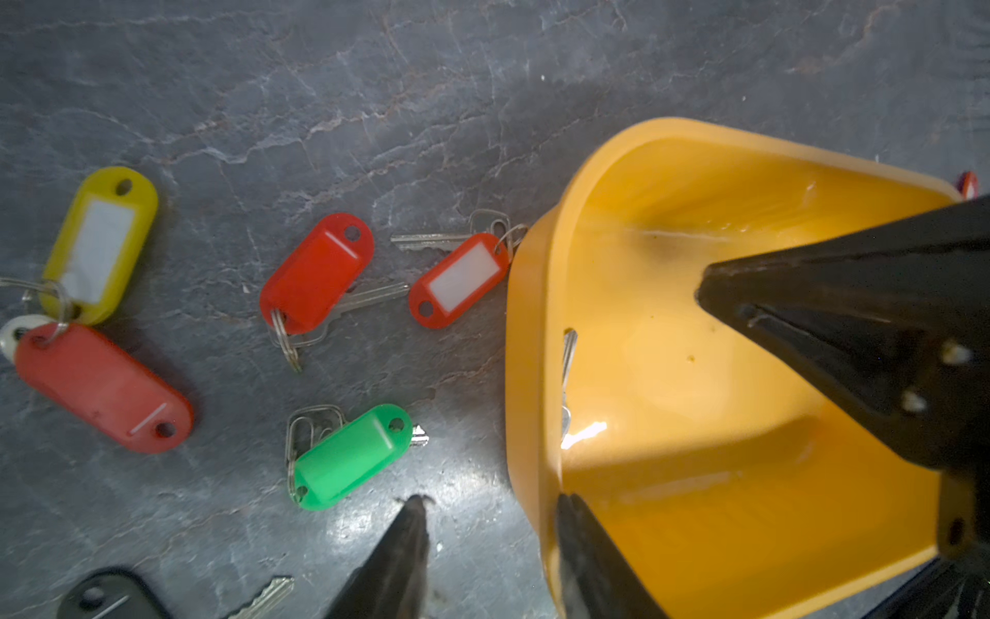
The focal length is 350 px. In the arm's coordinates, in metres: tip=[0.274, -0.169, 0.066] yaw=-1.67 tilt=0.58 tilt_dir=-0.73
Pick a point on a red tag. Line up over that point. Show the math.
Red tag: pixel (328, 261)
Spot straight below the gripper: (442, 433)
Gap right in the picture ≈ -0.045 m
Gap up in the picture ≈ 0.068 m
Picture right, in the arm's axes = (cos(yaw), sin(yaw)) = (cos(-1.67), sin(-1.67)) = (-0.099, -0.995)
Picture up, in the arm's axes = (-sin(yaw), cos(yaw)) = (0.995, -0.099)
Move = gap right · picture right + gap up · picture up = -0.045 · (-0.099, -0.995) + 0.068 · (0.995, -0.099) = (0.072, 0.038) m
Target = tip + move = (0.274, -0.169) + (0.072, 0.038) = (0.346, -0.131) m
Distance to move = √(0.072² + 0.038²) = 0.081 m
Already lined up (within 0.02 m)? 0.081 ≥ 0.02, so no
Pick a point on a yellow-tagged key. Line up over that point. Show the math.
Yellow-tagged key: pixel (115, 205)
Spot straight below the gripper: (442, 433)
Gap right in the picture ≈ -0.106 m
Gap up in the picture ≈ 0.082 m
Picture right, in the arm's axes = (cos(yaw), sin(yaw)) = (cos(-1.67), sin(-1.67)) = (-0.099, -0.995)
Picture up, in the arm's axes = (-sin(yaw), cos(yaw)) = (0.995, -0.099)
Move = gap right · picture right + gap up · picture up = -0.106 · (-0.099, -0.995) + 0.082 · (0.995, -0.099) = (0.092, 0.097) m
Target = tip + move = (0.274, -0.169) + (0.092, 0.097) = (0.366, -0.072) m
Distance to move = √(0.092² + 0.097²) = 0.134 m
Already lined up (within 0.02 m)? 0.134 ≥ 0.02, so no
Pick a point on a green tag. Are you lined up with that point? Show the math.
Green tag: pixel (369, 443)
Spot straight below the gripper: (442, 433)
Gap right in the picture ≈ -0.030 m
Gap up in the picture ≈ 0.001 m
Picture right, in the arm's axes = (cos(yaw), sin(yaw)) = (cos(-1.67), sin(-1.67)) = (-0.099, -0.995)
Picture up, in the arm's axes = (-sin(yaw), cos(yaw)) = (0.995, -0.099)
Move = gap right · picture right + gap up · picture up = -0.030 · (-0.099, -0.995) + 0.001 · (0.995, -0.099) = (0.004, 0.030) m
Target = tip + move = (0.274, -0.169) + (0.004, 0.030) = (0.278, -0.139) m
Distance to move = √(0.004² + 0.030²) = 0.030 m
Lined up (within 0.02 m)? 0.030 ≥ 0.02, so no
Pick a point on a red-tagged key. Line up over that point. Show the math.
Red-tagged key: pixel (451, 287)
Spot straight below the gripper: (442, 433)
Gap right in the picture ≈ 0.003 m
Gap up in the picture ≈ 0.060 m
Picture right, in the arm's axes = (cos(yaw), sin(yaw)) = (cos(-1.67), sin(-1.67)) = (-0.099, -0.995)
Picture up, in the arm's axes = (-sin(yaw), cos(yaw)) = (0.995, -0.099)
Move = gap right · picture right + gap up · picture up = 0.003 · (-0.099, -0.995) + 0.060 · (0.995, -0.099) = (0.059, -0.009) m
Target = tip + move = (0.274, -0.169) + (0.059, -0.009) = (0.333, -0.178) m
Distance to move = √(0.059² + (-0.009)²) = 0.060 m
Already lined up (within 0.02 m)? 0.060 ≥ 0.02, so no
